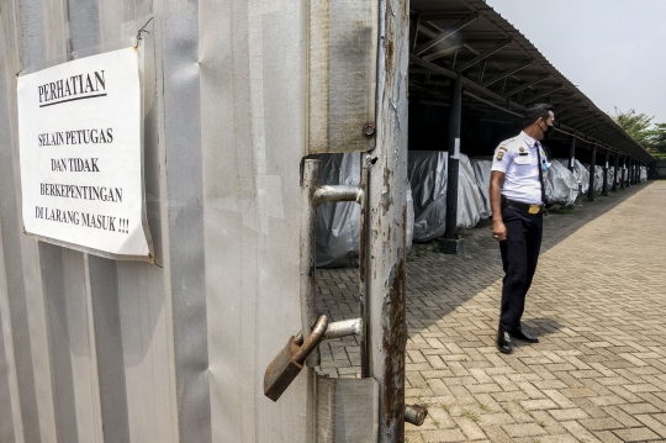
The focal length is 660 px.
I'd like the real length of the security guard, please. -> Around 1.73 meters.
Along the viewing direction, how far away is the black trousers? -> Around 4.57 meters.
